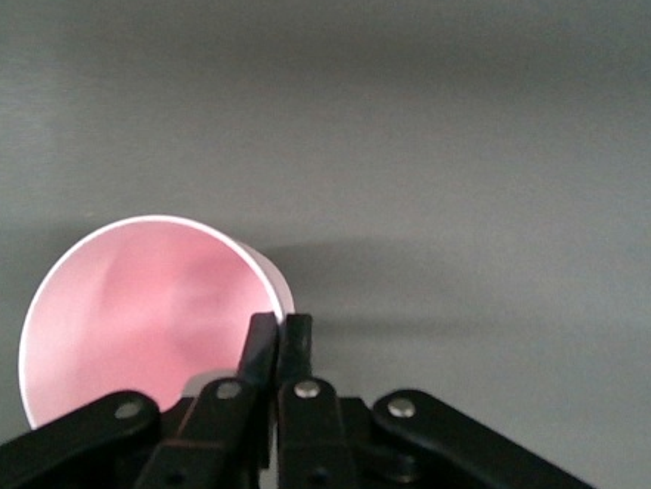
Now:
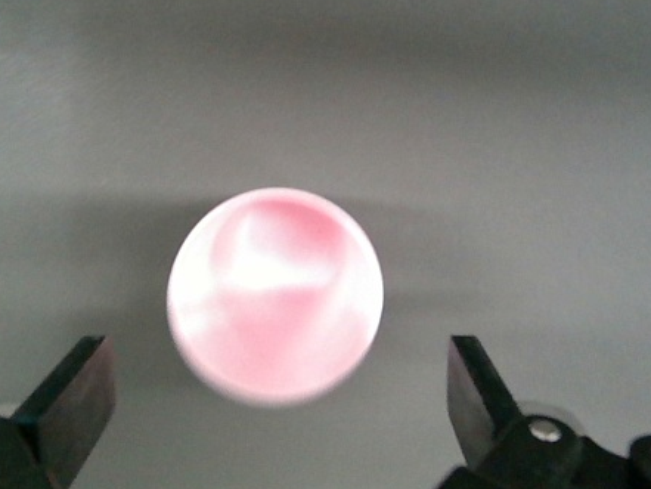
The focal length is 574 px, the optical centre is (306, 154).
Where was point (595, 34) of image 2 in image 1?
[611, 41]
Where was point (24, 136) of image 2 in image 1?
[2, 167]
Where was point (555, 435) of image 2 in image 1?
on the gripper
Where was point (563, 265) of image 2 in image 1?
[588, 289]
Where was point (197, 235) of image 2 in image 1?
moved
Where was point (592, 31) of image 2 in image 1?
[608, 38]
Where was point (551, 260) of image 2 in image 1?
[575, 285]
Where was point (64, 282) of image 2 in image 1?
hidden
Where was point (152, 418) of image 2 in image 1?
hidden
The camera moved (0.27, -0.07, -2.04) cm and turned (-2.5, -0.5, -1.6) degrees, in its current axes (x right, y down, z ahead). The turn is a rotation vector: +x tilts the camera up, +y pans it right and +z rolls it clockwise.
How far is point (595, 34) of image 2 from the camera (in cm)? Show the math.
Same point in image 1: (611, 41)
Lens distortion: small
Without the rotation = (611, 41) rotated by (2.5, 0.5, 1.6) degrees = (624, 23)
Parallax in x = 624 − 595 = 29 px
Pixels from centre = 624 − 306 = 318 px
Depth = (focal length × move right − pixels from centre × move ahead) ÷ parallax = (574 × 0.27 − 318 × (-2.04)) ÷ 29 = (154.98 − (-648.72)) ÷ 29 = 803.7 ÷ 29 = 27.7 cm
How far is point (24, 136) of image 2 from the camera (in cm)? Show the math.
Same point in image 1: (2, 167)
Lens distortion: small
Without the rotation = (2, 167) rotated by (2.5, 0.5, 1.6) degrees = (8, 134)
Parallax in x = 8 − 24 = -16 px
Pixels from centre = 8 − 306 = -298 px
Depth = (focal length × move right − pixels from centre × move ahead) ÷ parallax = (574 × 0.27 − (-298) × (-2.04)) ÷ (-16) = (154.98 − 607.92) ÷ (-16) = -452.94 ÷ (-16) = 28.3 cm
